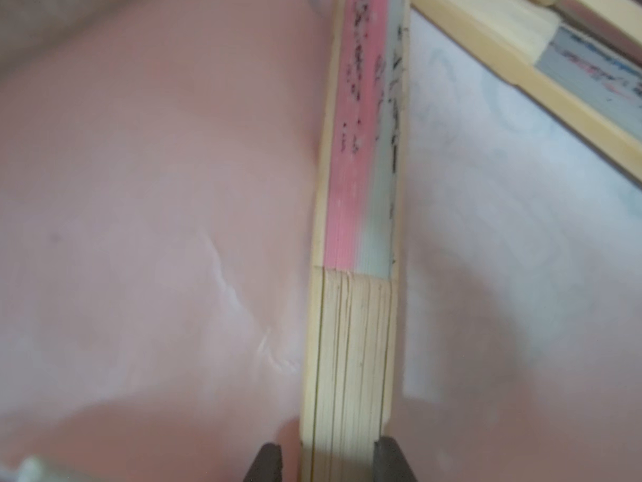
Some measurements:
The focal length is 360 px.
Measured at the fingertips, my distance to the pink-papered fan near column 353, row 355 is 2.8 centimeters.
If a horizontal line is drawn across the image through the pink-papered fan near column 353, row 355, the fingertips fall below it.
